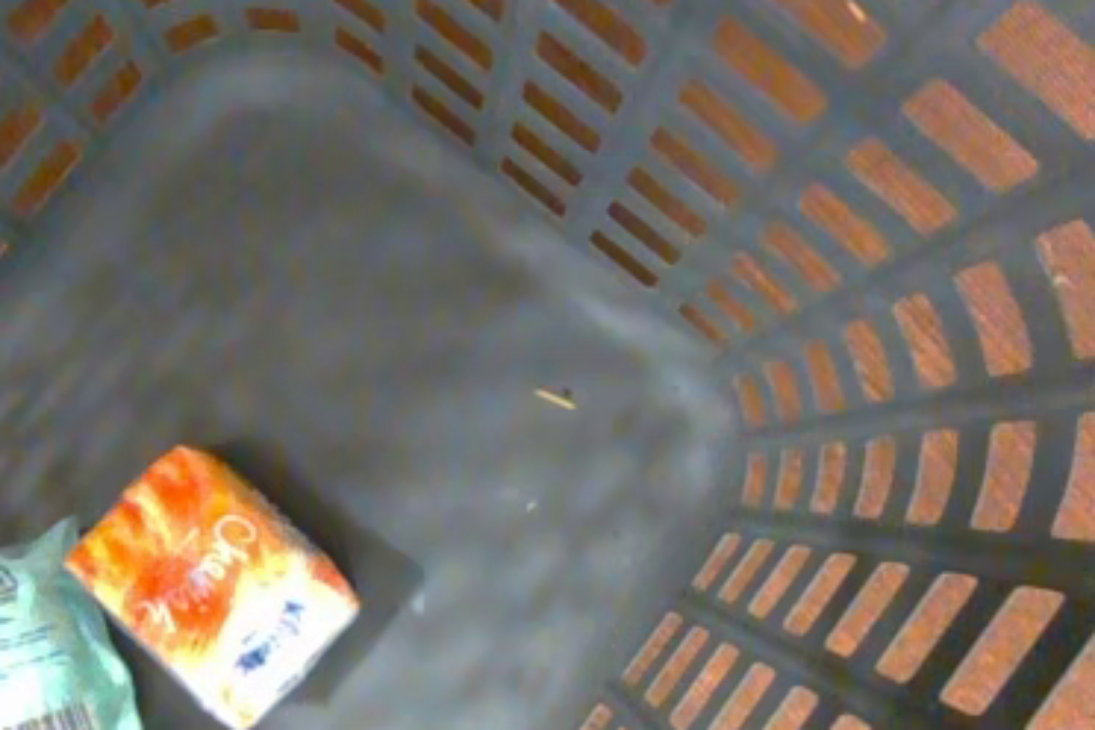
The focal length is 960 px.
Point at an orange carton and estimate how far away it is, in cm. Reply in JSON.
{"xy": [195, 563], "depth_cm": 28.2}
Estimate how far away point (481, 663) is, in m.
0.312
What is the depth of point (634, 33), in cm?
19.3
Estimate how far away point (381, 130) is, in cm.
30.4
